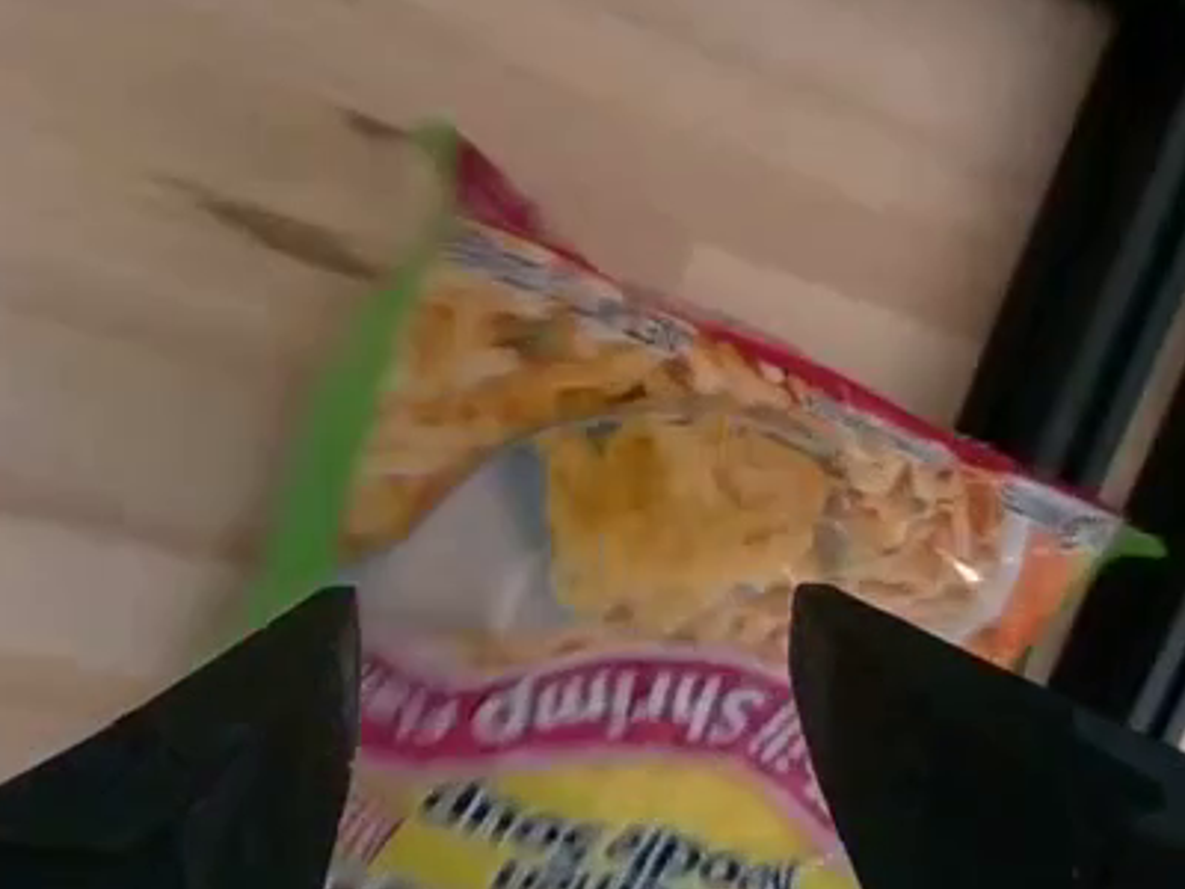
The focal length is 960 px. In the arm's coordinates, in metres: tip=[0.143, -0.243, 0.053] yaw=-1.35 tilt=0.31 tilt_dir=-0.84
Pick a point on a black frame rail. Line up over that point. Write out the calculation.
Black frame rail: pixel (1097, 303)
Where the gripper would land: (524, 558)
Offset right in the image: about 0.133 m
Offset up in the image: about 0.033 m
Image right, in the arm's axes = (cos(yaw), sin(yaw)) = (cos(-1.35), sin(-1.35)) = (0.219, -0.976)
Image up, in the arm's axes = (-sin(yaw), cos(yaw)) = (0.976, 0.219)
Move = offset right * image right + offset up * image up = 0.133 * (0.219, -0.976) + 0.033 * (0.976, 0.219) = (0.061, -0.123) m
Goal = tip + move = (0.143, -0.243) + (0.061, -0.123) = (0.204, -0.366) m
Distance to move = sqrt(0.061^2 + (-0.123)^2) = 0.137 m
Lined up to begin with (within 0.02 m)? 0.137 >= 0.02, so no
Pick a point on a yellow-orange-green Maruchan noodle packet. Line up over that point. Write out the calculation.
Yellow-orange-green Maruchan noodle packet: pixel (697, 523)
Where the gripper would land: (524, 558)
Offset right in the image: about 0.024 m
Offset up in the image: about 0.004 m
Image right, in the arm's axes = (cos(yaw), sin(yaw)) = (cos(-1.35), sin(-1.35)) = (0.219, -0.976)
Image up, in the arm's axes = (-sin(yaw), cos(yaw)) = (0.976, 0.219)
Move = offset right * image right + offset up * image up = 0.024 * (0.219, -0.976) + 0.004 * (0.976, 0.219) = (0.009, -0.023) m
Goal = tip + move = (0.143, -0.243) + (0.009, -0.023) = (0.152, -0.266) m
Distance to move = sqrt(0.009^2 + (-0.023)^2) = 0.025 m
Lined up to begin with (within 0.02 m)? 0.025 >= 0.02, so no
